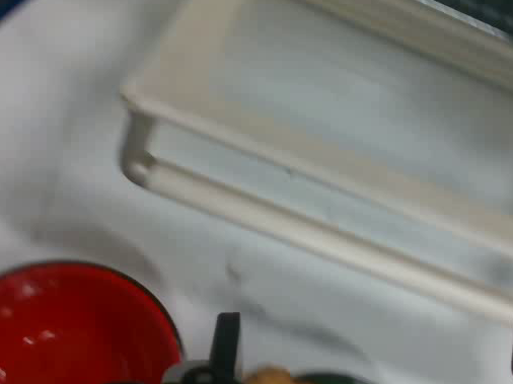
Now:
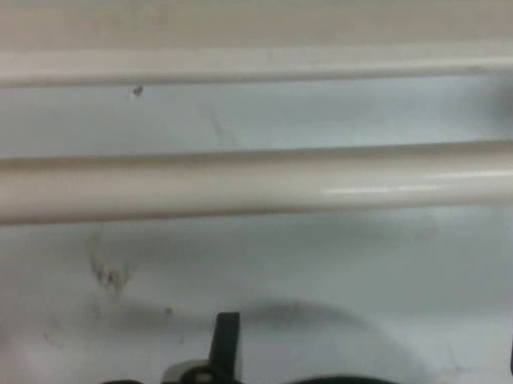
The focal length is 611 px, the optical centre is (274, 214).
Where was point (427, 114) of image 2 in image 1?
[451, 256]
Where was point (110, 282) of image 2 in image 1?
[235, 279]
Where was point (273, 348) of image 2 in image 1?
[314, 357]
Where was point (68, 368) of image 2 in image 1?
[192, 319]
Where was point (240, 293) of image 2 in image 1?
[306, 316]
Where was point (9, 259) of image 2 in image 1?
[183, 241]
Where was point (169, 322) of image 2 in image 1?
[260, 316]
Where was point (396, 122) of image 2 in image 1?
[433, 253]
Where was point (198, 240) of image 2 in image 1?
[293, 275]
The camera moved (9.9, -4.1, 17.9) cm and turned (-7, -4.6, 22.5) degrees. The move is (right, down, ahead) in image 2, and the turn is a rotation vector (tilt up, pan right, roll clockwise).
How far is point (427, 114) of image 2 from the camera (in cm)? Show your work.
Same point in image 1: (451, 256)
Lens distortion: small
With the camera's turn undone = (451, 256) rotated by (7, 4.6, -22.5) degrees = (494, 100)
Disparity in x = 494 - 427 = 67 px
Pixels from centre = 494 - 274 = 220 px
Depth = (focal length * move right - pixels from centre * move ahead) / disparity = (611 * 9.9 - 220 * 17.9) / 67 = (6048.9 - 3938) / 67 = 2110.9 / 67 = 31.5 cm
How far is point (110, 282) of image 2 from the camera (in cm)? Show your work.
Same point in image 1: (235, 279)
Lens distortion: small
With the camera's turn undone = (235, 279) rotated by (7, 4.6, -22.5) degrees = (296, 206)
Disparity in x = 296 - 110 = 186 px
Pixels from centre = 296 - 274 = 22 px
Depth = (focal length * move right - pixels from centre * move ahead) / disparity = (611 * 9.9 - 22 * 17.9) / 186 = (6048.9 - 393.8) / 186 = 5655.1 / 186 = 30.4 cm
